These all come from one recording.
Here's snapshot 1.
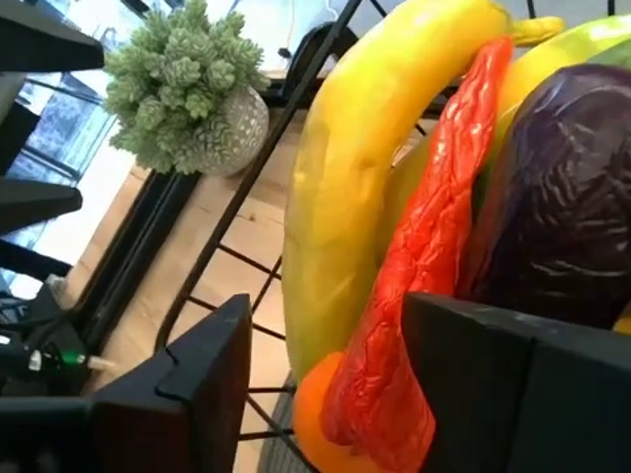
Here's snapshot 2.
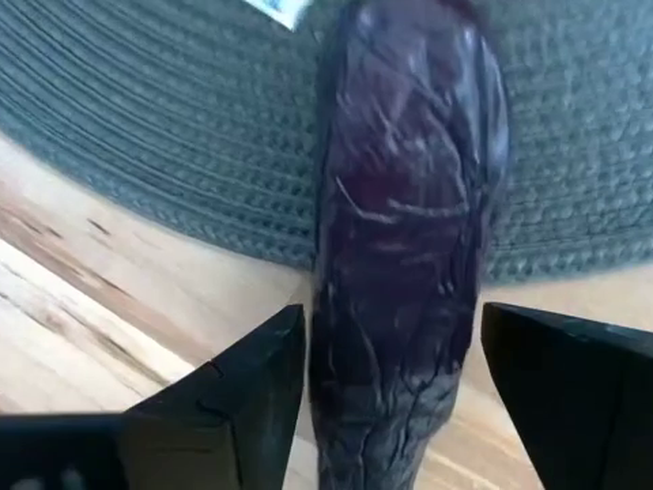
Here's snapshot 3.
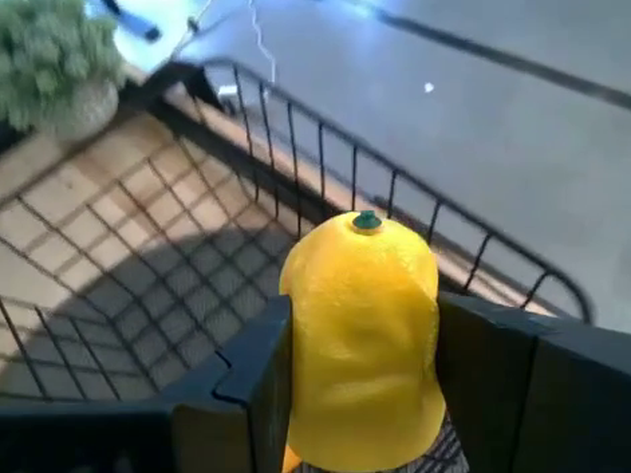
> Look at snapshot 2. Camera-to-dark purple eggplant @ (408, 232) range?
8.4 cm
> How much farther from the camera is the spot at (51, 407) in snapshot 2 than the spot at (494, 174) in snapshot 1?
4.2 cm
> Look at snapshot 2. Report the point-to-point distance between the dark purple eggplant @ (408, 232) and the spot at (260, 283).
5.4 cm
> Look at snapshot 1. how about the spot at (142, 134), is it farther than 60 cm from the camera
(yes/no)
No
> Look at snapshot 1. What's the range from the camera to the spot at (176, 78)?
30.6 cm
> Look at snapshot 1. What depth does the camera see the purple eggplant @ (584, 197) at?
8.9 cm
